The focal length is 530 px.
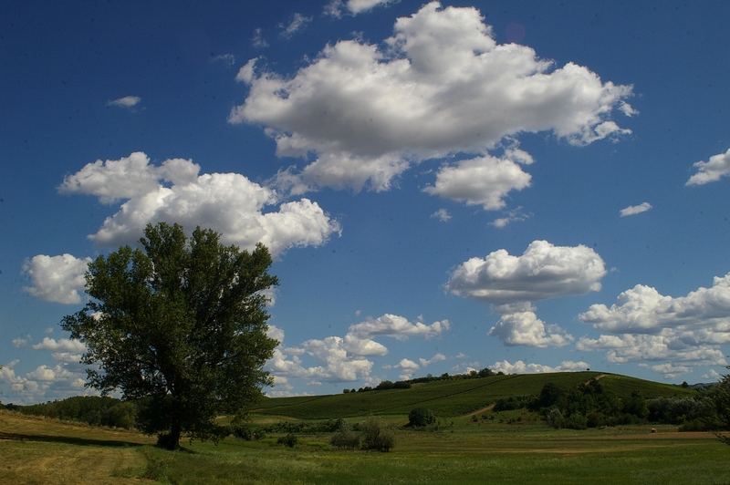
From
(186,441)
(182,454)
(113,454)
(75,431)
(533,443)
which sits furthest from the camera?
(533,443)

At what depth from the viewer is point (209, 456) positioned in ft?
124

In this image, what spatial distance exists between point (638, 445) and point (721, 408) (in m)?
41.0

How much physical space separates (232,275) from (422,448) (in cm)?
4183

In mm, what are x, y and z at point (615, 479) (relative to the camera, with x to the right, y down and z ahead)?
(15777, 14915, 33562)

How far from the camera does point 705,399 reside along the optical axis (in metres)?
31.1

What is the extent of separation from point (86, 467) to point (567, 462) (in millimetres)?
37047

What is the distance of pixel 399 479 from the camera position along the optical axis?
3447cm

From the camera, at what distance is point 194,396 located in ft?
127

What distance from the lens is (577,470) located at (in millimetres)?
39000

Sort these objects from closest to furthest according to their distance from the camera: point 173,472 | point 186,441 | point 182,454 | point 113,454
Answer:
1. point 173,472
2. point 113,454
3. point 182,454
4. point 186,441

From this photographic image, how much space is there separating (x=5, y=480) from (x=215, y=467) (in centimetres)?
1370

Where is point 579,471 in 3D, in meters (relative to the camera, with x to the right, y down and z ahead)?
(15.53, 16.58, 38.50)

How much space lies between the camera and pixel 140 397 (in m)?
38.9

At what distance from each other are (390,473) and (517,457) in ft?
63.5

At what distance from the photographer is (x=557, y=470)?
39.8 meters

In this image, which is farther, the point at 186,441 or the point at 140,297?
the point at 186,441

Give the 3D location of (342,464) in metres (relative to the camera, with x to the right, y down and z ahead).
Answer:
(-1.83, 18.17, 43.56)

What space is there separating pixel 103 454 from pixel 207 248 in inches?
644

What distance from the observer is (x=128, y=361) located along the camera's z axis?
123ft

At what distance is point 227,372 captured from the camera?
128 feet

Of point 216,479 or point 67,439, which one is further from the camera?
point 67,439

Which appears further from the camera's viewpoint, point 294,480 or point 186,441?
point 186,441
